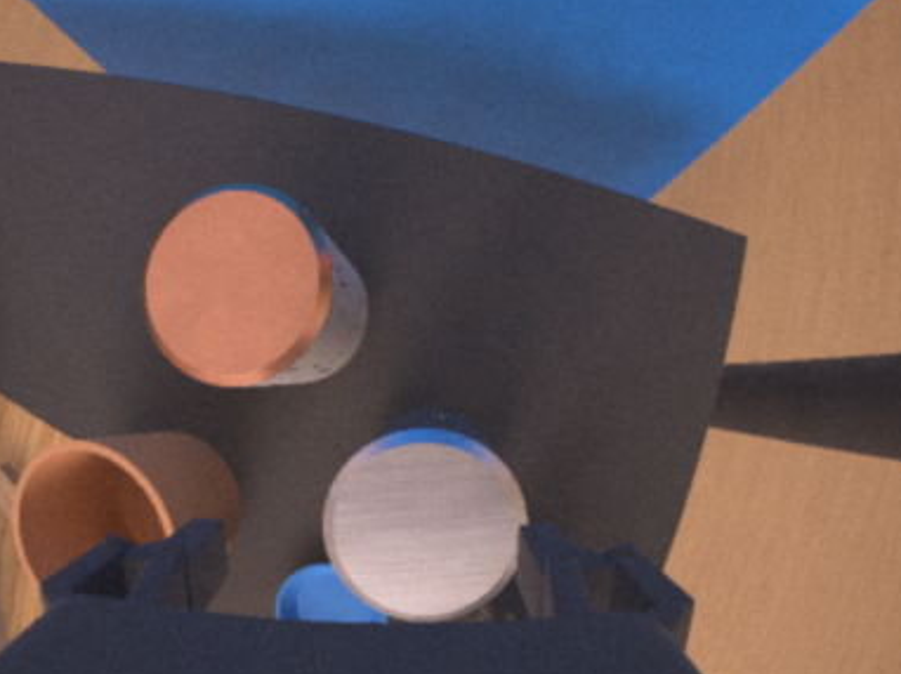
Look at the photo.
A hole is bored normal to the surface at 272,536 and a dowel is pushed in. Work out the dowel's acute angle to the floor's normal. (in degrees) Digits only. 0
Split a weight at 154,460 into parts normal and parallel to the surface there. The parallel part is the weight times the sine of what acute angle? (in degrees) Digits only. 88
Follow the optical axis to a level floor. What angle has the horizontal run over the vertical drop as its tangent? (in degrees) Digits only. 4
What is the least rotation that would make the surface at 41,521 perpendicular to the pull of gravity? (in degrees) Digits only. 89
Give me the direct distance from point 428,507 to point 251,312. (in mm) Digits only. 88
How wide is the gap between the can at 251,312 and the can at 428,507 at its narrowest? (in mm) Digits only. 37
